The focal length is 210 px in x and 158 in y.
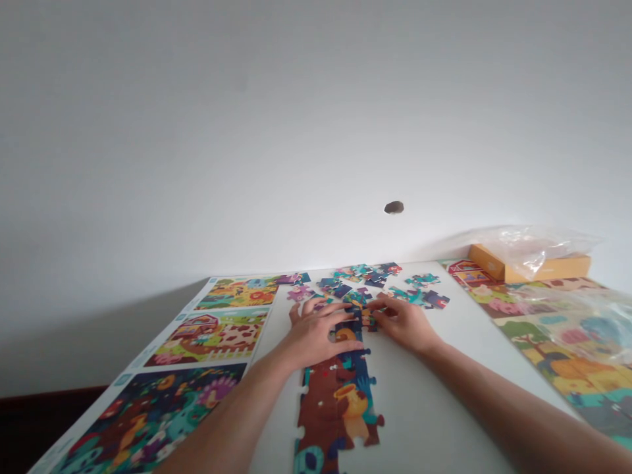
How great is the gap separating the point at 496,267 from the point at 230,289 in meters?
0.617

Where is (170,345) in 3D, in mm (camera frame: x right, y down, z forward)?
(-231, 234, 401)

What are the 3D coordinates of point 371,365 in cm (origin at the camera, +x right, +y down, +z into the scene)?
(8.3, 25.3, 29.9)

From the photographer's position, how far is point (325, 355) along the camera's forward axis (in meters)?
0.302

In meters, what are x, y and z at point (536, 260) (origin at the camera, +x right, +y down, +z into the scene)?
(0.430, 0.062, 0.322)

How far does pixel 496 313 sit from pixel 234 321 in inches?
19.48

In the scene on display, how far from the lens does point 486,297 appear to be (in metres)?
0.366

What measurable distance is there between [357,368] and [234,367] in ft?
0.595

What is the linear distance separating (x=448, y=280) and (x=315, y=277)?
1.039 feet

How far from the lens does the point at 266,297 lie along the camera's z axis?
1.565ft

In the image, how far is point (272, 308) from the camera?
1.454 ft

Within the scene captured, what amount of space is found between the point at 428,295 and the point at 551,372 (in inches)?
8.22

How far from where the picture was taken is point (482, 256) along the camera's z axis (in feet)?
1.434

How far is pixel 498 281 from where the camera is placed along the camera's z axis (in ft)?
1.297

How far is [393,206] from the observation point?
0.433 meters

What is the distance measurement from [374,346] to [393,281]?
18.6cm

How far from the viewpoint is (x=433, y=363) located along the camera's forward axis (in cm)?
24.7

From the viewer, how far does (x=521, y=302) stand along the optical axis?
334mm
